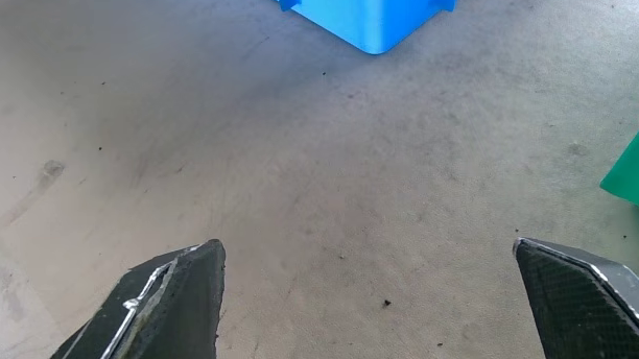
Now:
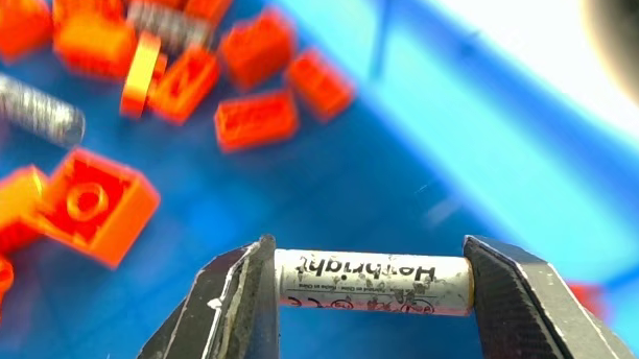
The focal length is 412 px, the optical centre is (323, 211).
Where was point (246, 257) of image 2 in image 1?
on the gripper
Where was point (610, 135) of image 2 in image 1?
out of view
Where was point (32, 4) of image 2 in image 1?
out of view
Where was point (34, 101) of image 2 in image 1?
out of view
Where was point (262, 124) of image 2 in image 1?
out of view
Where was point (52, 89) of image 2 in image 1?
out of view
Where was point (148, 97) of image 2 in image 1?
out of view
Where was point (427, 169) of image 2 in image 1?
out of view
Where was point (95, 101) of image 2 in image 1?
out of view
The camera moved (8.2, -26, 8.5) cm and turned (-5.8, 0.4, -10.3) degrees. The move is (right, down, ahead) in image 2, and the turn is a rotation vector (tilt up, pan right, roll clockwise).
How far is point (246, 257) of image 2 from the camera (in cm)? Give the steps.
Match in image 1: it moves with the camera, so can't triangulate
Depth ≈ 8.3 cm
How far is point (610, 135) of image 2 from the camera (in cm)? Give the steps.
Match in image 1: out of view, so can't triangulate
Depth ≈ 10.4 cm
